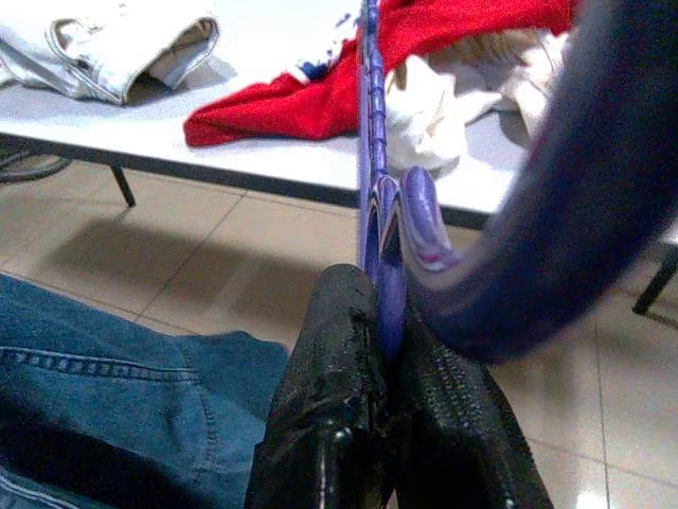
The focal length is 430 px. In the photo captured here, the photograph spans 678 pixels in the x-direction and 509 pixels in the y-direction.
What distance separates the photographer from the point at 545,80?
0.987 feet

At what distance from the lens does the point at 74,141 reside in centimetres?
36.3

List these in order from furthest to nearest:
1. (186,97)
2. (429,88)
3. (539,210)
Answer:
1. (186,97)
2. (429,88)
3. (539,210)

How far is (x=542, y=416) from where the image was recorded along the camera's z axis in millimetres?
865

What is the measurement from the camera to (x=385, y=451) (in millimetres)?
57

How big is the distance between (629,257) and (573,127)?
0.046 feet

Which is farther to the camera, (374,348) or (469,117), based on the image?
(469,117)

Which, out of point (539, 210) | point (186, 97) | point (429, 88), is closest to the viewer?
point (539, 210)

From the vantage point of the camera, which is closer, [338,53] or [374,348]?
[374,348]

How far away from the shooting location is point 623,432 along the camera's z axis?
0.830 metres

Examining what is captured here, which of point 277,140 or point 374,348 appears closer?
point 374,348

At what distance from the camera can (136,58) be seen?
37.2 centimetres

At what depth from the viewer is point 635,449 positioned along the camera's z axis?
80.8 centimetres

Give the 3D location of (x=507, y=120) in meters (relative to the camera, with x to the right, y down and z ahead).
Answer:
(0.131, -0.100, 0.331)

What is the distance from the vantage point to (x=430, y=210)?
0.066 metres

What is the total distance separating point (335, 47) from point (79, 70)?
234mm

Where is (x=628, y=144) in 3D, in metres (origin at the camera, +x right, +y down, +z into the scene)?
(0.026, -0.009, 0.038)

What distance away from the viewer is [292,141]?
13.42 inches

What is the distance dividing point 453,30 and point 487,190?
0.122 m

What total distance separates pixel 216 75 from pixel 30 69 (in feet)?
0.561

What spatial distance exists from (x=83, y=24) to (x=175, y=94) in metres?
0.089

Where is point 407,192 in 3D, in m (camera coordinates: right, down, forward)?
(0.011, -0.009, 0.068)
